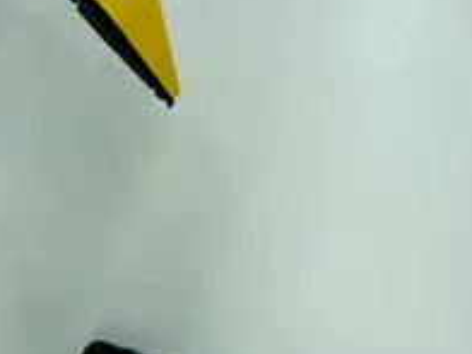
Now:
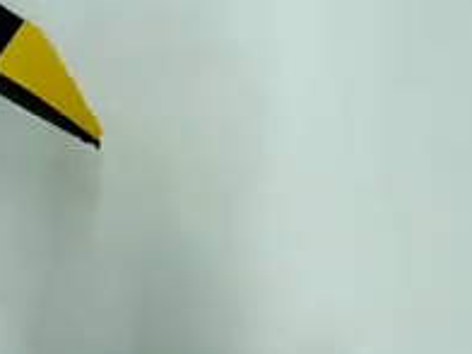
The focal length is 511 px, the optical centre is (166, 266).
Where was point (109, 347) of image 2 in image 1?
[135, 319]
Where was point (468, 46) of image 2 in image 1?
out of view
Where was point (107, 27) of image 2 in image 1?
[217, 5]
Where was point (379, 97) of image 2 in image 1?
[454, 165]
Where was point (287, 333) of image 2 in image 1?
out of view
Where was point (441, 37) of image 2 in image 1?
out of view
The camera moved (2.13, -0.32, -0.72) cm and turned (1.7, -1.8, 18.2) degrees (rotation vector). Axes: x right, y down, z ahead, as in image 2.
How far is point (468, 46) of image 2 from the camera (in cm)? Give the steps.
Same point in image 1: out of view, so can't triangulate
Estimated depth ≈ 21.5 cm
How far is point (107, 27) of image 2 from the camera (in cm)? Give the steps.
Same point in image 1: (217, 5)
Lens distortion: too large to triangulate
Estimated depth ≈ 23.1 cm
